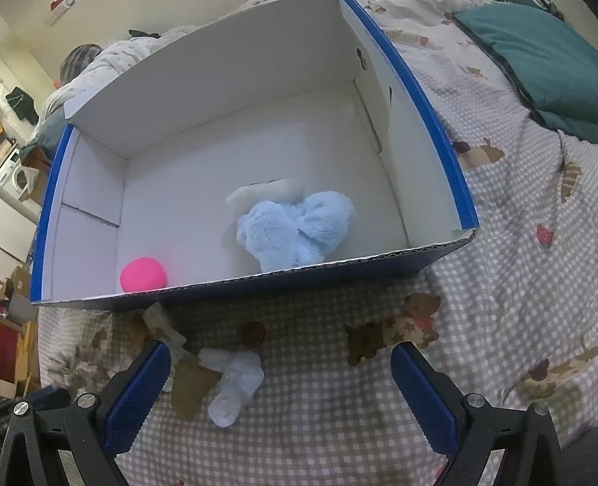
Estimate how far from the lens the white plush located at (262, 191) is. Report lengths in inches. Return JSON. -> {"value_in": 8}
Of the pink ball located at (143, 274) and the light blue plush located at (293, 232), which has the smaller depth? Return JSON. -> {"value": "light blue plush"}
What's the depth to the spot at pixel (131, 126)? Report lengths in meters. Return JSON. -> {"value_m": 0.27}
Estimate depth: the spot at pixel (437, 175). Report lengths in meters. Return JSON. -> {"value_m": 0.11}
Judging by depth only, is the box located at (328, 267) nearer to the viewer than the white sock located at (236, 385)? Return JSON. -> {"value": true}
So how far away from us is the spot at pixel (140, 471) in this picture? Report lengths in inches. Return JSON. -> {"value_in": 5}
